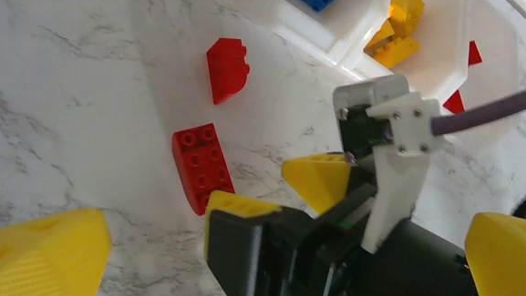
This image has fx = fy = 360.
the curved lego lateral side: Left.
